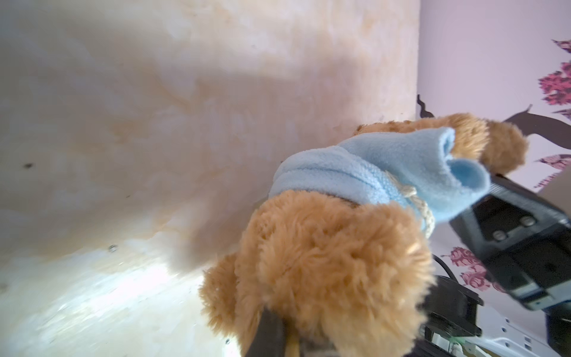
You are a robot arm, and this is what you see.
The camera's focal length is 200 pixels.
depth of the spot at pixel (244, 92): 168 mm
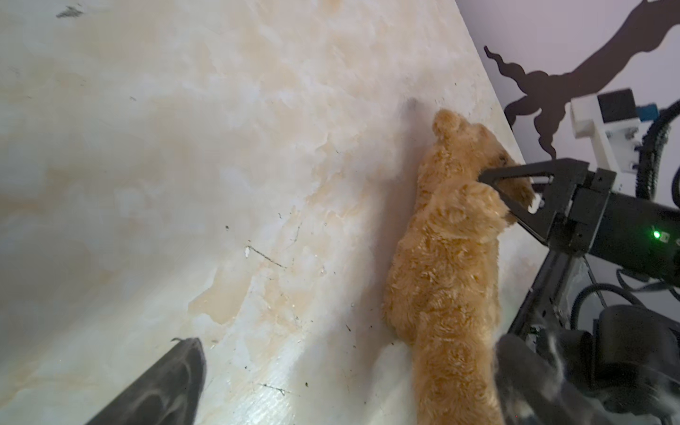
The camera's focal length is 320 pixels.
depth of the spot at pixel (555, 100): 559 mm
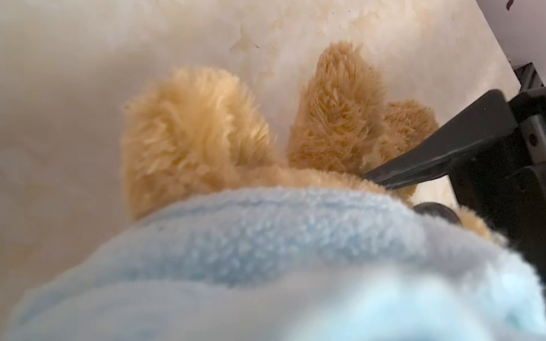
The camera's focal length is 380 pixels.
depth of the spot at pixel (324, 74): 179 mm
